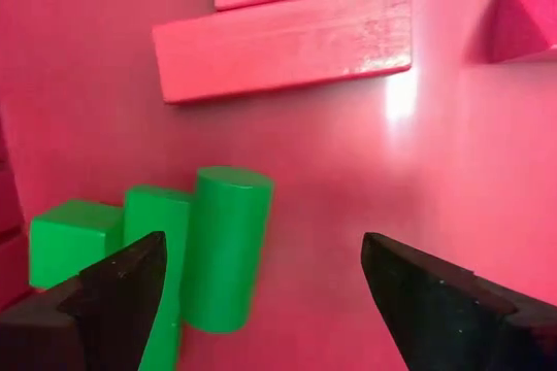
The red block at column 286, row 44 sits 7.3 cm from the gripper's fingertips.
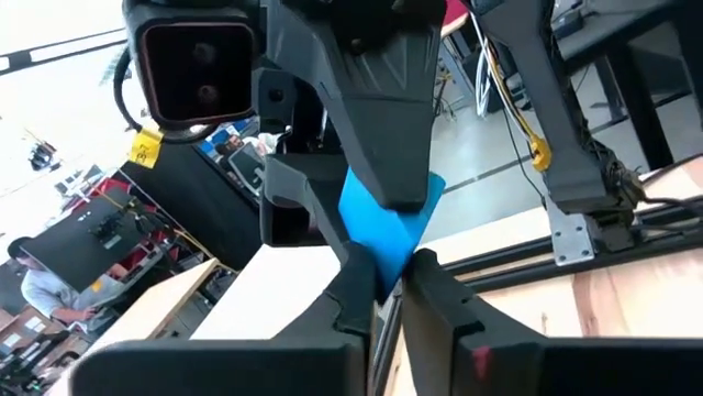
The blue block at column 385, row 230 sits 1.8 cm from the gripper's fingertips.
